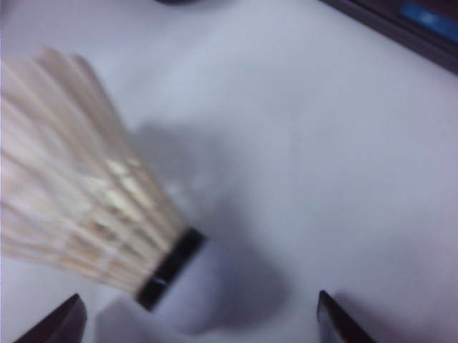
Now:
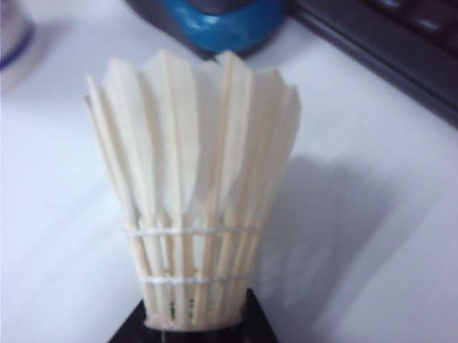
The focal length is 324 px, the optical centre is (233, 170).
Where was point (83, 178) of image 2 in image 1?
hidden
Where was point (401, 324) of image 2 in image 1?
[353, 199]
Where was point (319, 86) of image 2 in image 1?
[271, 17]
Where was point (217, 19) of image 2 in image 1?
out of view
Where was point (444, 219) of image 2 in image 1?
[385, 115]
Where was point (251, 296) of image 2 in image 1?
on the gripper
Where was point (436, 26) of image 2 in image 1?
out of view
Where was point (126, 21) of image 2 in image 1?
out of view
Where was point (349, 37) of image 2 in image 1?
out of view
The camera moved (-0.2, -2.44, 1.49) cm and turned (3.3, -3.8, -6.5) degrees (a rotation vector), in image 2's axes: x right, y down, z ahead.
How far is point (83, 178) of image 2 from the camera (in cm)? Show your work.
In image 1: hidden, so can't triangulate
Estimated depth: about 12.9 cm
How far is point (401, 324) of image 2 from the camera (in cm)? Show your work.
In image 1: (353, 199)
Lens distortion: small
With the camera's turn undone = (353, 199) rotated by (-3.3, 3.8, 6.5) degrees = (374, 234)
Disparity in y = 234 - 324 = -90 px
Pixels from centre = 234 - 170 = 64 px
Depth = (focal length * move down - pixels from centre * move ahead) / disparity = (324 * (-2.44) - 64 * 1.49) / (-90) = (-790.56 - 95.36) / (-90) = -885.92 / (-90) = 9.8 cm
